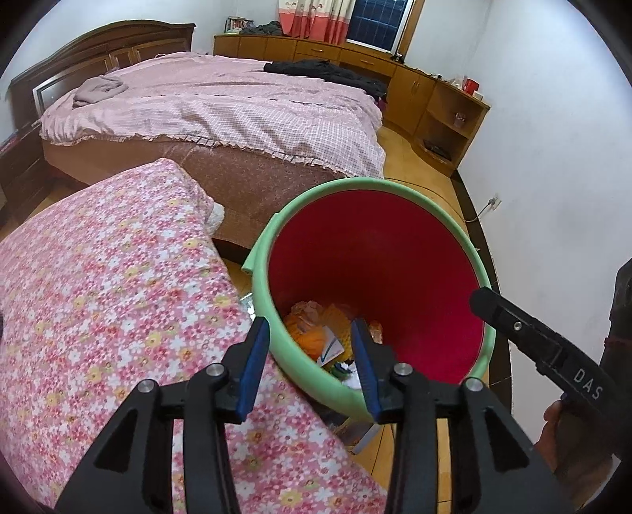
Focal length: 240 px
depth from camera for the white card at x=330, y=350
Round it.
34cm

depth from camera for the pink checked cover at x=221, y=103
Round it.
56cm

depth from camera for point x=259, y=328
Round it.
11cm

